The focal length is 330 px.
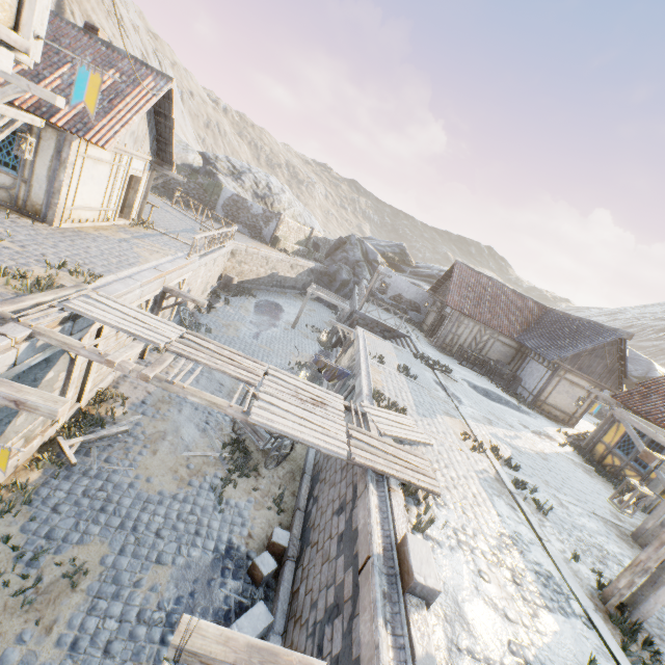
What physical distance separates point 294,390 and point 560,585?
6.34 m

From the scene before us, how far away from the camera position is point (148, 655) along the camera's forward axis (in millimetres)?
5309

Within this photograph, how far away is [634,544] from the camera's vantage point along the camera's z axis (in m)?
9.27

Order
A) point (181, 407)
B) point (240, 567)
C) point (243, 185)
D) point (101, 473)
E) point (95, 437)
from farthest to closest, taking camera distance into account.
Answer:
point (243, 185)
point (181, 407)
point (95, 437)
point (101, 473)
point (240, 567)

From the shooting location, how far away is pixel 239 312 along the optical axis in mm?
21484

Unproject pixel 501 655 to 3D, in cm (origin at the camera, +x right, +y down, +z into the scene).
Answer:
(222, 425, 438)

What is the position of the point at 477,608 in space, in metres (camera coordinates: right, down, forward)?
(2.13, 4.04, 4.88)

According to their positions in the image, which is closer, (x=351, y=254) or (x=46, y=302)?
(x=46, y=302)

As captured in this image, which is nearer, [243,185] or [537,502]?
[537,502]

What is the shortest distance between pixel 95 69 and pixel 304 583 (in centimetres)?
864

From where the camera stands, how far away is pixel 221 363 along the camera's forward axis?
7297mm

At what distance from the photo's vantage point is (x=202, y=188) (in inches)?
1181

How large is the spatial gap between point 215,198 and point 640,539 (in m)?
33.7

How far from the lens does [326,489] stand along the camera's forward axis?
8453 mm

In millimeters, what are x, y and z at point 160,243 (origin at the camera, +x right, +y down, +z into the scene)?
(-7669, -3962, 14828)

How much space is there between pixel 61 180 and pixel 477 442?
50.8 ft

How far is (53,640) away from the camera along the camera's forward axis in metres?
4.98

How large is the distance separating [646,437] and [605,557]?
820 cm

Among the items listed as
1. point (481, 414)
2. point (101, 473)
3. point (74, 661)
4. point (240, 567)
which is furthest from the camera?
point (481, 414)

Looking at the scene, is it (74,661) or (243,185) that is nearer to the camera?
(74,661)

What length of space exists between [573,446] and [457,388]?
607 centimetres

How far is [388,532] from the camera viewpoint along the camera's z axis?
5.34 metres

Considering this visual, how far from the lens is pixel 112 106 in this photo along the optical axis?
10672mm
